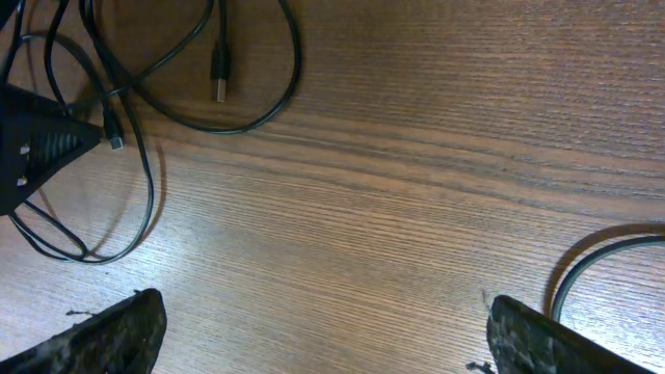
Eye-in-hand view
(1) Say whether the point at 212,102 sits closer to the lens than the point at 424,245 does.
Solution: no
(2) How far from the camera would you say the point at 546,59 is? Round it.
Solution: ~15 centimeters
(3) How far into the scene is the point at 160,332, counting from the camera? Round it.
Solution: ~9 centimeters
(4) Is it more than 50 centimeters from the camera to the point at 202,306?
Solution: no
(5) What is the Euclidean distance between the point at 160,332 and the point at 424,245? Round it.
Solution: ~13 centimeters
